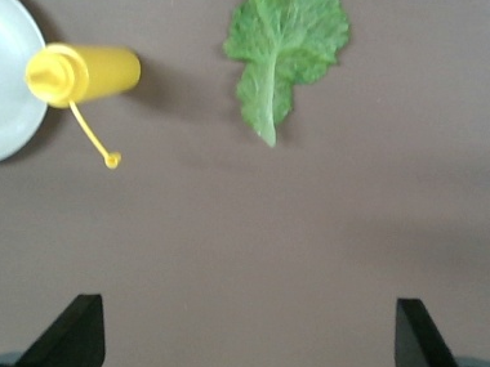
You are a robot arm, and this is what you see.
Operator: Pushed sideways the long way to the frame's border, which border does the yellow squeeze bottle near x=67, y=75 hit, left or right?
Robot: Right
Operator: If the yellow squeeze bottle near x=67, y=75 were turned to face toward the green lettuce leaf, which way would it face in the image, right or left?
Robot: Right
